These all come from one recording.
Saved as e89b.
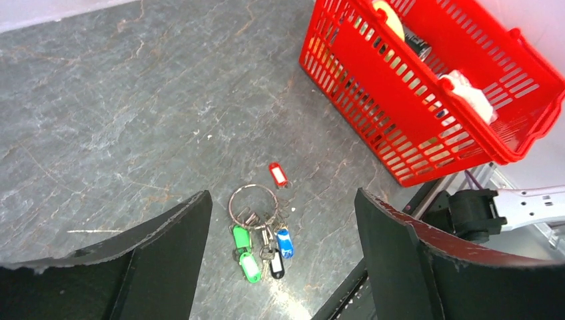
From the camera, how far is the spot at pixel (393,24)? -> 52.5 centimetres
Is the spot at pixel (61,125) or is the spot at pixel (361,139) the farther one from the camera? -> the spot at pixel (361,139)
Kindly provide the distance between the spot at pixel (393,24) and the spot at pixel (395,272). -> 54.1 centimetres
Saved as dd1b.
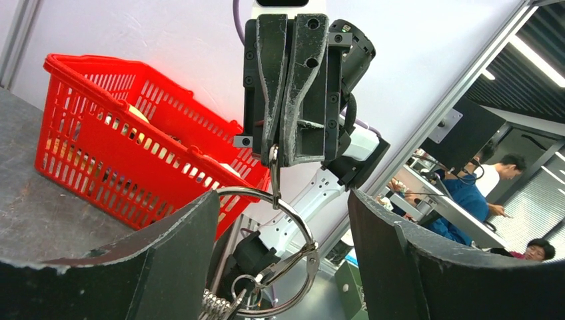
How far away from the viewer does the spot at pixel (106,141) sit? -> 52.0 centimetres
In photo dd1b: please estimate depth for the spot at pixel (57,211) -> 52.8 centimetres
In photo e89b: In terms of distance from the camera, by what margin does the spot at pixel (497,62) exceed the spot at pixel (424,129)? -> 11.0 centimetres
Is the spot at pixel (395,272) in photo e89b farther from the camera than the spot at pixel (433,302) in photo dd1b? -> yes
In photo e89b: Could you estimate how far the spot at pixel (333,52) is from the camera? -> 55.9 centimetres
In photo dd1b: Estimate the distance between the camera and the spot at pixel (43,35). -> 74.8 centimetres
